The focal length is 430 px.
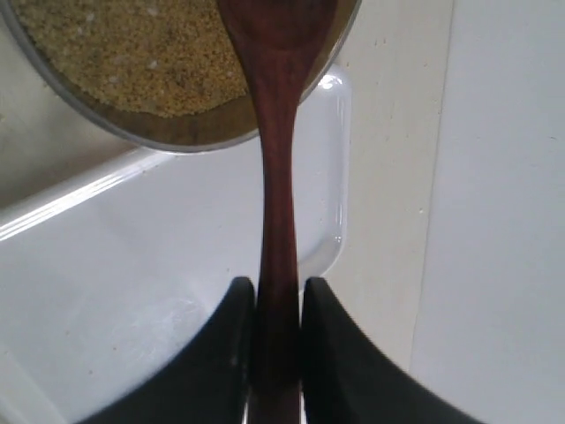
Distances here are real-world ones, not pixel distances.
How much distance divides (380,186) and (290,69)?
31.0cm

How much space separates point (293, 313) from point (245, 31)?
7.5 cm

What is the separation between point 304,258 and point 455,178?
200 millimetres

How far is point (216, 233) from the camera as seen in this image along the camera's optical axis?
0.930ft

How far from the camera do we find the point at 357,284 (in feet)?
1.559

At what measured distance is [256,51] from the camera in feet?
0.386

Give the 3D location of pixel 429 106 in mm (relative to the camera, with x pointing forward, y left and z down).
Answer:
(405, -138, -81)

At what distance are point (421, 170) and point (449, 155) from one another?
3.1cm

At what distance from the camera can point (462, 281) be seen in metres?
0.542

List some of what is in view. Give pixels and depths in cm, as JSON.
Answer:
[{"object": "spoon", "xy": [278, 176], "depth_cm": 11.0}, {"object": "millet", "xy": [133, 54], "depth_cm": 15.4}]

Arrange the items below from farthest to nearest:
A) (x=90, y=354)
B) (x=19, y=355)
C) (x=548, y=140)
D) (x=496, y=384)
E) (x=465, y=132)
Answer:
(x=496, y=384)
(x=465, y=132)
(x=548, y=140)
(x=90, y=354)
(x=19, y=355)

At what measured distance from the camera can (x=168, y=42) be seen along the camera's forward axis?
0.166 meters

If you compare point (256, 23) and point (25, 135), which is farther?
point (25, 135)

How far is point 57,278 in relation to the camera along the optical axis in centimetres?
22.0

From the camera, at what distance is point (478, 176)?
0.436 meters

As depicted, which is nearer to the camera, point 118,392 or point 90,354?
point 90,354

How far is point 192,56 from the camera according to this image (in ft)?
0.564

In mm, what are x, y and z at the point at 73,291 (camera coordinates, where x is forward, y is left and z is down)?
(230, 108, 51)
